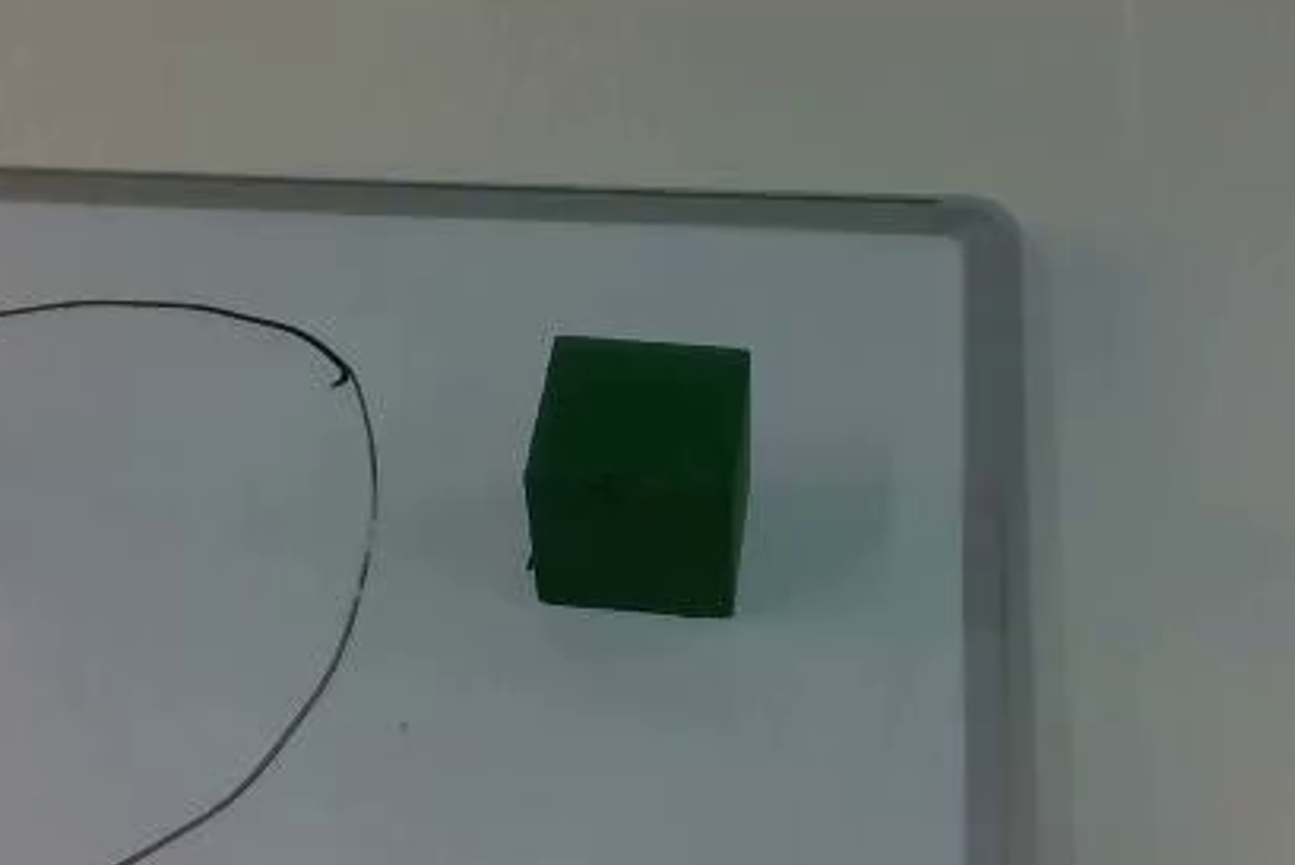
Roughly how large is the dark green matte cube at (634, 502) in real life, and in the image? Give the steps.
True size ≈ 6.6 cm
Edge pixels: (626, 610), (648, 344)
Size in the image = √((648 - 626)² + (610 - 344)²) = 267 px
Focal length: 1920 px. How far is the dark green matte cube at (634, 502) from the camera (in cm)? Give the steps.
Depth = focal length · true size / size in the image = 1920 · 6.6 / 267 = 47.5 cm
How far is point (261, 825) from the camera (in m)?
0.45
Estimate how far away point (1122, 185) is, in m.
0.60
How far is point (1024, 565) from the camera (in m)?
0.50
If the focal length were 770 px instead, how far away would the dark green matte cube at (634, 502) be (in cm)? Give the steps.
Depth = focal length · true size / size in the image = 770 · 6.6 / 267 = 19.0 cm
